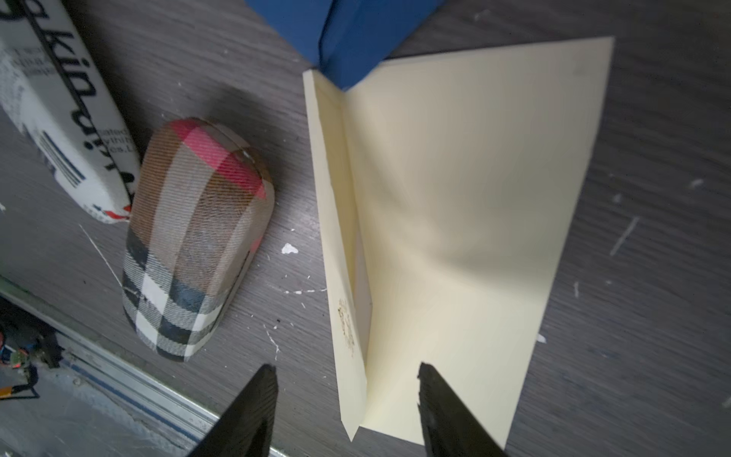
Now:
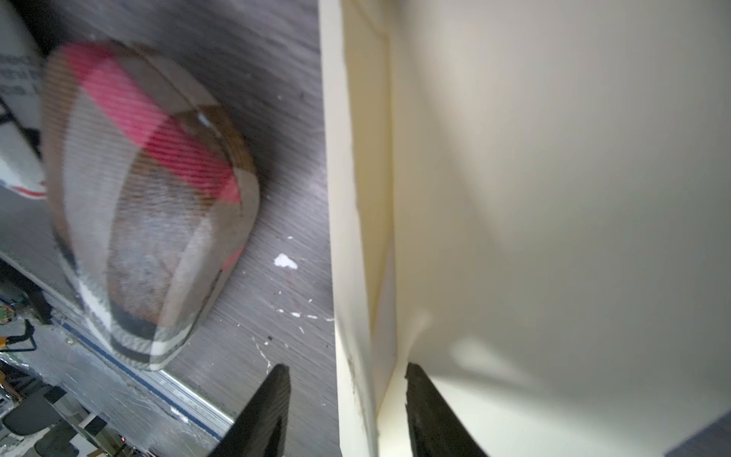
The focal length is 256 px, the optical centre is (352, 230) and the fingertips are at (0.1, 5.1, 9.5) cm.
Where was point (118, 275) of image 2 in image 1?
[186, 255]
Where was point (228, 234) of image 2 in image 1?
[258, 219]
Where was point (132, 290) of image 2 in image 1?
[193, 266]
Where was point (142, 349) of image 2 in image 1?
[187, 325]
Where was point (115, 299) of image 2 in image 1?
[178, 276]
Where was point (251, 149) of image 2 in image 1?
[269, 171]
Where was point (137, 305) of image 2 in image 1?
[195, 278]
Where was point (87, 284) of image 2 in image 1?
[153, 274]
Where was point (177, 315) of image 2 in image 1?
[220, 285]
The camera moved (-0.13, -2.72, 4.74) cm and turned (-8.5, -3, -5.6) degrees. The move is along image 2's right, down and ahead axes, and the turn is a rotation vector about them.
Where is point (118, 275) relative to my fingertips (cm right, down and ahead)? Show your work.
Match in image 1: (186, 255)
Lens distortion: small
With the camera's turn undone = (186, 255) rotated by (8.5, 3, 5.6) degrees = (204, 202)
Parallax in x = 204 - 118 = 86 px
Pixels from centre = 204 - 352 = -148 px
Depth = (focal length * move right - pixels from centre * move ahead) / parallax = (256 * (-0.13) - (-148) * 4.74) / 86 = (-33.28 - (-701.52)) / 86 = 668.24 / 86 = 7.8 cm
Right of the camera = (x - centre x) * depth / focal length = (118 - 352) * 7.8 / 256 = -7.1 cm
Down from the camera = (y - centre y) * depth / focal length = (275 - 230) * 7.8 / 256 = 1.4 cm
Offset = (right, down, depth) - fingertips = (-7.1, 1.4, 7.8) - (0.1, 5.1, 9.5) = (-7.2, -3.7, -1.7) cm
Between the fingers? no
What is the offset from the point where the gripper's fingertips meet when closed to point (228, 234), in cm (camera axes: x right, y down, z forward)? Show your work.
Match in image 1: (258, 219)
Lens distortion: small
With the camera's turn undone = (258, 219) rotated by (8.5, 3, 5.6) degrees = (275, 172)
Parallax in y = 172 - 234 = -62 px
Pixels from centre = 172 - 230 = -58 px
Depth = (focal length * move down - pixels from centre * move ahead) / parallax = (256 * (-2.72) - (-58) * 4.74) / (-62) = (-696.32 - (-274.92)) / (-62) = -421.4 / (-62) = 6.8 cm
Right of the camera = (x - centre x) * depth / focal length = (228 - 352) * 6.8 / 256 = -3.3 cm
Down from the camera = (y - centre y) * depth / focal length = (234 - 230) * 6.8 / 256 = 0.1 cm
Offset = (right, down, depth) - fingertips = (-3.3, 0.1, 6.8) - (0.1, 5.1, 9.5) = (-3.4, -5.0, -2.7) cm
Between the fingers? no
